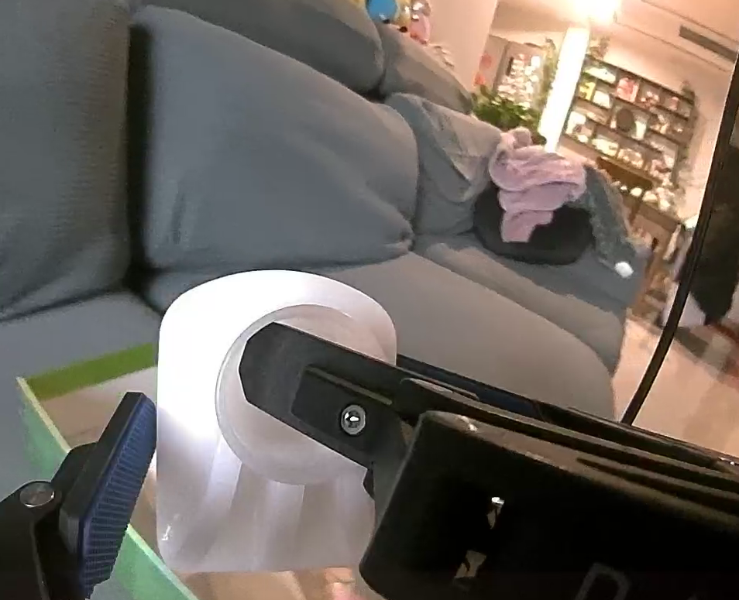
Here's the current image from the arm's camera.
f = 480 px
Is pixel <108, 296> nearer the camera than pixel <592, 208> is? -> Yes
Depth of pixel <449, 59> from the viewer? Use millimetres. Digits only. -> 1442
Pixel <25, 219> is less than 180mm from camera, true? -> No
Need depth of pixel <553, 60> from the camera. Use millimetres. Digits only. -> 3691
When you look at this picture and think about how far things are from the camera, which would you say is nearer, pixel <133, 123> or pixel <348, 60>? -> pixel <133, 123>
